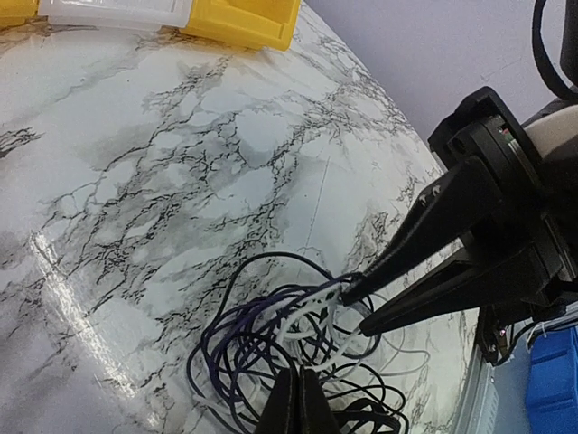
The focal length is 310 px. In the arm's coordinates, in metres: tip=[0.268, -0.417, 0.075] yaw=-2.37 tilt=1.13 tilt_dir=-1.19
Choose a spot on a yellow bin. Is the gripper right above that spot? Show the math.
Yellow bin: pixel (256, 24)
Spot straight below the gripper: (221, 383)
Error right in the image ≈ -0.028 m (measured parallel to the ground, though from here the point appears right of the landing spot)
Error up in the image ≈ 0.287 m
Image right, in the arm's axes = (cos(yaw), sin(yaw)) = (cos(-2.37), sin(-2.37)) = (-0.717, -0.697)
Image up, in the arm's axes = (-sin(yaw), cos(yaw)) = (0.697, -0.717)
Move = error right · image right + error up · image up = -0.028 · (-0.717, -0.697) + 0.287 · (0.697, -0.717) = (0.220, -0.186) m
Target = tip + move = (0.268, -0.417) + (0.220, -0.186) = (0.488, -0.603) m
Length of the move = √(0.220² + (-0.186)²) = 0.288 m
Lined up (within 0.02 m)? 0.288 ≥ 0.02, so no
